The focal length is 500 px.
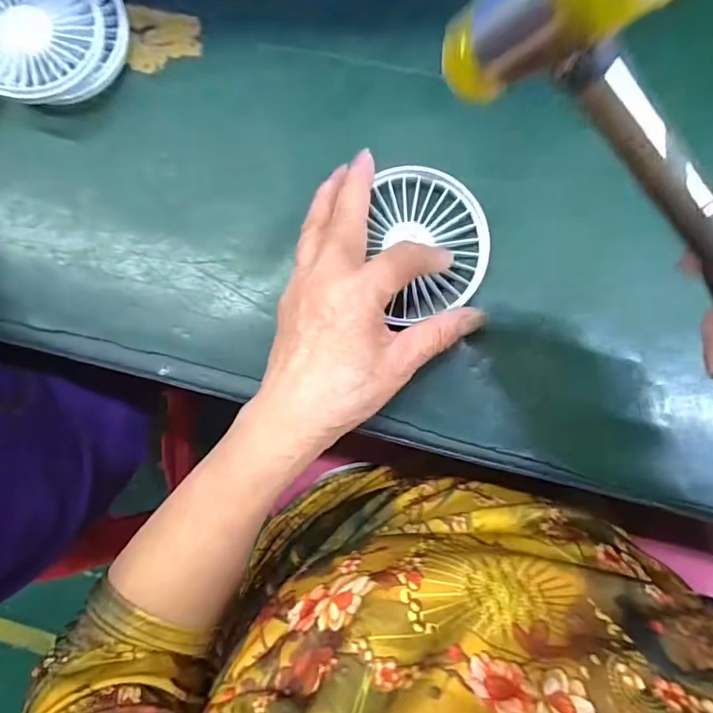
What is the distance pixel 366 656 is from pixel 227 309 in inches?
8.16

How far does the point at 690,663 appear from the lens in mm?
197

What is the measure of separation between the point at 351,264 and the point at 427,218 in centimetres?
6.8

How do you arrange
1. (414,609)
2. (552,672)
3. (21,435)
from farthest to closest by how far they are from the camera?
(21,435) → (414,609) → (552,672)

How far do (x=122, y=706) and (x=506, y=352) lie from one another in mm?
265

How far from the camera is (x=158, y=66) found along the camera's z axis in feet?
1.070

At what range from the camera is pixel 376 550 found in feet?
0.784

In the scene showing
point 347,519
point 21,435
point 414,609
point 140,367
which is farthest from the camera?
point 21,435

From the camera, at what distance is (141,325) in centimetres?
31.1

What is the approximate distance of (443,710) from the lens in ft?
0.543

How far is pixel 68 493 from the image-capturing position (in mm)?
437

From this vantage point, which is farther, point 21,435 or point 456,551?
point 21,435

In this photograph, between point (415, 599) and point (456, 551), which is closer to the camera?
point (415, 599)

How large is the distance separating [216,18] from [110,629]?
1.210 ft

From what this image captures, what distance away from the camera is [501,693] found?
0.573 ft

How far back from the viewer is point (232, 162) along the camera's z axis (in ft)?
1.046

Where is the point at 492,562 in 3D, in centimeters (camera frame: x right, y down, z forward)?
(6.3, 9.6, 22.9)

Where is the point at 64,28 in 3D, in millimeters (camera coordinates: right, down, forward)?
(-179, -199, 310)

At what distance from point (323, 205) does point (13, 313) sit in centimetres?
21.3

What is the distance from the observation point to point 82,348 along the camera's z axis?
311mm

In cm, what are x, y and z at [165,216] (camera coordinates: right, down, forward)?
(-12.2, -8.8, 31.8)

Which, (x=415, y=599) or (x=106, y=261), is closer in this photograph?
(x=415, y=599)

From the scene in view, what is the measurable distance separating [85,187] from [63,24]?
0.308ft
